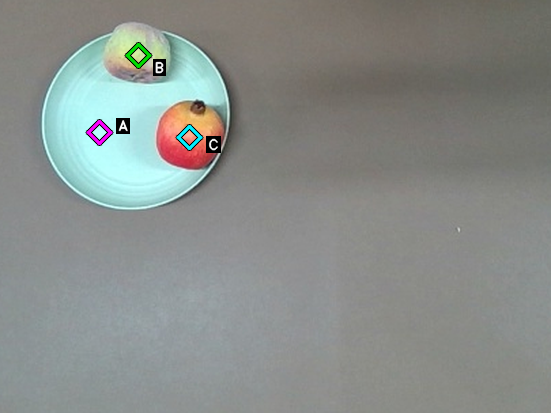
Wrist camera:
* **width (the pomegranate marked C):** 7.5 cm.
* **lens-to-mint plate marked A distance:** 63.5 cm.
